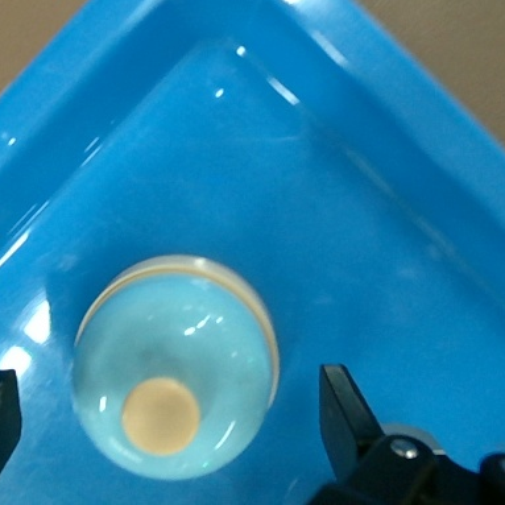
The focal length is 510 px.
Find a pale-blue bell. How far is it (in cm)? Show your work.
Pixel: (174, 368)
Opposite edges: (175, 255), (175, 479)
Apparent size = 479 − 255 = 224 px
True size ≈ 6.4 cm
Depth = focal length × true size / apparent size = 510 × 6.4 / 224 = 14.6 cm
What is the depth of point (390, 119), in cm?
13.6
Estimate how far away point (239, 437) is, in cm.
14.0
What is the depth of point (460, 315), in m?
0.165
